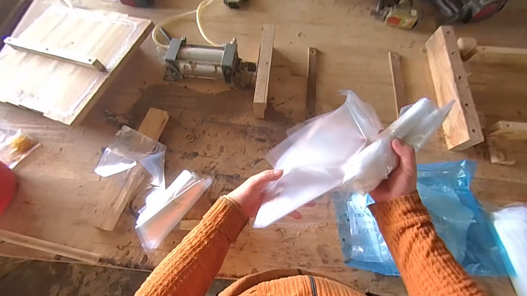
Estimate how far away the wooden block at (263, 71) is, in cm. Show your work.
Edges: (268, 24), (258, 118)
Actual span ≈ 25.4 cm
Apparent span = sqrt((268 - 258)^2 + (118 - 24)^2) = 95 px
Focal length ≈ 230 px
Distance from the camera = focal length * actual span / apparent span = 230 * 25.4 / 95 = 61.5 cm
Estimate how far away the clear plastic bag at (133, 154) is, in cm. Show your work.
Edges: (94, 170), (165, 183)
Actual span ≈ 16.8 cm
Apparent span = sqrt((165 - 94)^2 + (183 - 170)^2) = 72 px
Distance from the camera = focal length * actual span / apparent span = 230 * 16.8 / 72 = 53.7 cm
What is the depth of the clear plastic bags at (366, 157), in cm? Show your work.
Edges: (253, 226), (427, 98)
Actual span ≈ 34.0 cm
Apparent span = sqrt((427 - 253)^2 + (226 - 98)^2) = 216 px
Distance from the camera = focal length * actual span / apparent span = 230 * 34.0 / 216 = 36.2 cm
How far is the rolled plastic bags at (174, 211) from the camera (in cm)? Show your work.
Edges: (208, 177), (145, 250)
Actual span ≈ 21.2 cm
Apparent span = sqrt((208 - 145)^2 + (250 - 177)^2) = 96 px
Distance from the camera = focal length * actual span / apparent span = 230 * 21.2 / 96 = 50.8 cm
